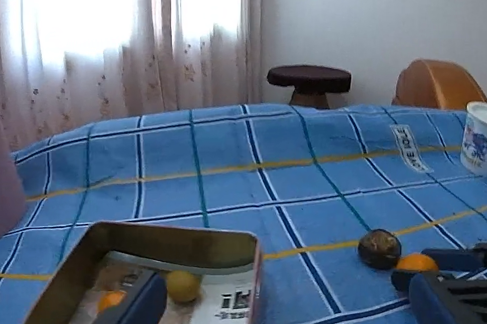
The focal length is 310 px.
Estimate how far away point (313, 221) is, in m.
0.309
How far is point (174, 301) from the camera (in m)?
0.214
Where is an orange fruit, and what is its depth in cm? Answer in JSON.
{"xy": [415, 262], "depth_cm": 21.9}
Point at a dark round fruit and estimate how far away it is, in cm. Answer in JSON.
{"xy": [379, 246], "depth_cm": 25.1}
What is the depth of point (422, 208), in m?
0.332
